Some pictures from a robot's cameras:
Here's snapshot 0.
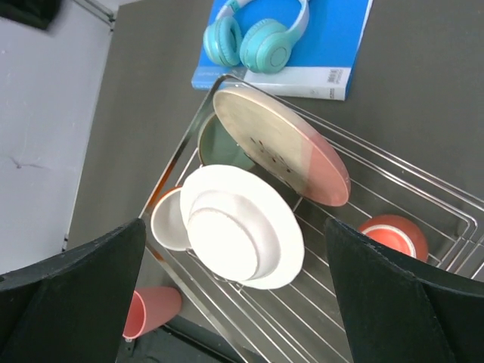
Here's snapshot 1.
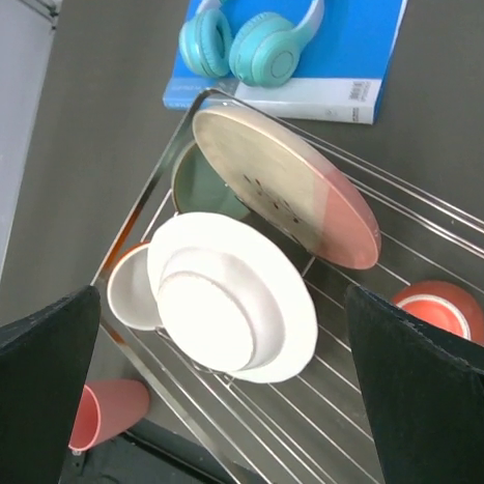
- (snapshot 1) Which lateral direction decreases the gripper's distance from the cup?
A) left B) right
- A) left
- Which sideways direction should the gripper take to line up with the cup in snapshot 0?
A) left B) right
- A) left
